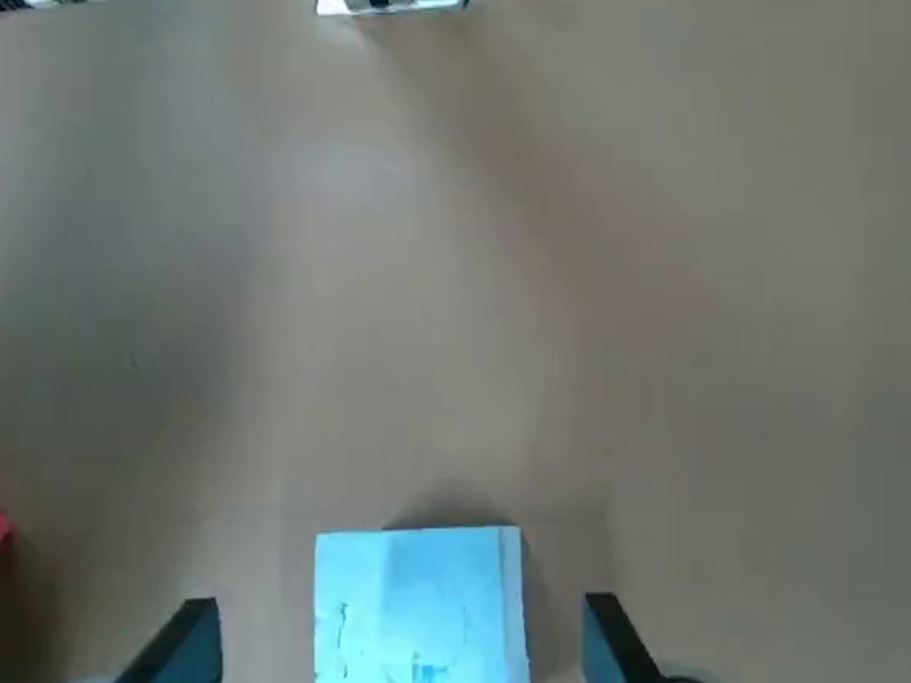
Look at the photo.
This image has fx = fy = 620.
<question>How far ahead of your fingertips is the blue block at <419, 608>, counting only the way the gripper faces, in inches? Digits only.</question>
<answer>0.8</answer>
